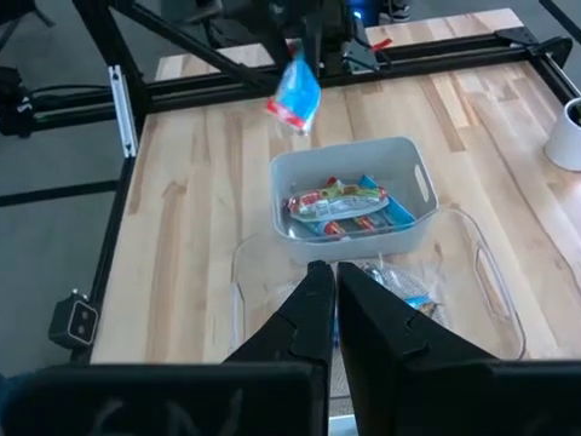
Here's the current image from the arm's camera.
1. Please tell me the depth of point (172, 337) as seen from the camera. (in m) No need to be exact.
Estimated at 0.49 m.
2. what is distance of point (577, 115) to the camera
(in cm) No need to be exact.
53 cm.
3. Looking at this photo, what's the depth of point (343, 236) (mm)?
I'd say 509 mm.
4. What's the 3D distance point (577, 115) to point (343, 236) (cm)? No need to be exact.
Close to 37 cm.
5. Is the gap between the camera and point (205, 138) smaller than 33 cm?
No
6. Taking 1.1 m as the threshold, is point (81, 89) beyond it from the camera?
No
